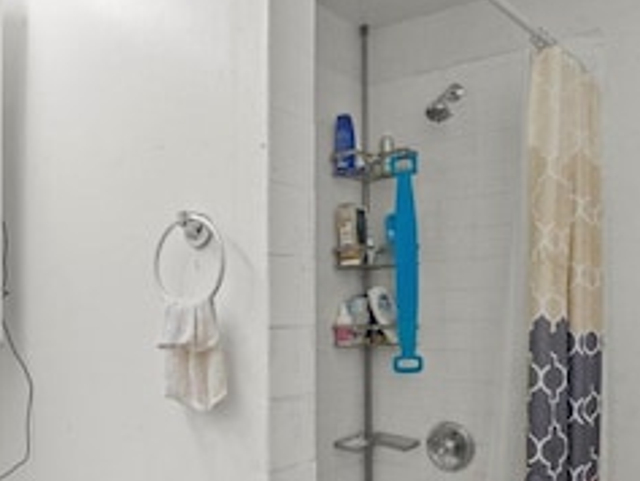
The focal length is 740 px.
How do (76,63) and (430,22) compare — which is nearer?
(76,63)

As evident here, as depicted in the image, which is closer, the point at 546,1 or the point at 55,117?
the point at 55,117

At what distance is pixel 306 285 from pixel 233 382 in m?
0.21

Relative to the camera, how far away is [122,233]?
4.50 feet

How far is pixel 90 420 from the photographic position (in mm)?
1395

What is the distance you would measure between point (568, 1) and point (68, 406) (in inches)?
80.0

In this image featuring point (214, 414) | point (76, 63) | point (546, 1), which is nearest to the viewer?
point (214, 414)

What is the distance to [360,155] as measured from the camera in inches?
106

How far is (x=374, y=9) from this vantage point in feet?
9.03

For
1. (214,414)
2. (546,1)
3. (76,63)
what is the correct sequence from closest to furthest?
(214,414) → (76,63) → (546,1)

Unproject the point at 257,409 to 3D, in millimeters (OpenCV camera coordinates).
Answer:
(-104, 274, 1170)

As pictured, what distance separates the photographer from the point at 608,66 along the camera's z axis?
2.50 metres

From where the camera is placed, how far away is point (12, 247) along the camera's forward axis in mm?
1566

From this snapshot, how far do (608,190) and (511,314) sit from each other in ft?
1.58

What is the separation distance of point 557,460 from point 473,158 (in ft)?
3.41

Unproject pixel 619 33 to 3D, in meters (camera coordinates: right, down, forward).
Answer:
(0.89, -0.61, 2.49)

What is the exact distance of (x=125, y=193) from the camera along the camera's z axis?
54.2 inches

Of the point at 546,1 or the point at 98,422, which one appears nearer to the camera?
the point at 98,422

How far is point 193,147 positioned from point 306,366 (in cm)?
42

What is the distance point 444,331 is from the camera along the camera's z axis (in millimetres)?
2627

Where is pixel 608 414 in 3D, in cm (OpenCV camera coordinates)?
(88, 55, 239)

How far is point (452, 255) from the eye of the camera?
2.66 m

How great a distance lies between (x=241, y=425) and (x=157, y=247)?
0.36 metres
